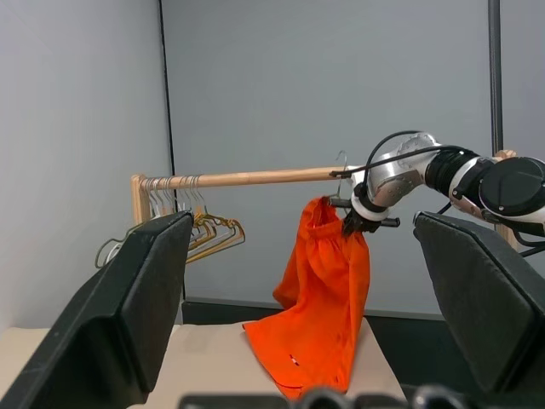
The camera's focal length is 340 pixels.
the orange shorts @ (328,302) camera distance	25 inches
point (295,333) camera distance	24 inches
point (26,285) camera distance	30 inches
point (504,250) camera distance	3 inches
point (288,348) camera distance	22 inches
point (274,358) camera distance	21 inches
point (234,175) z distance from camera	28 inches
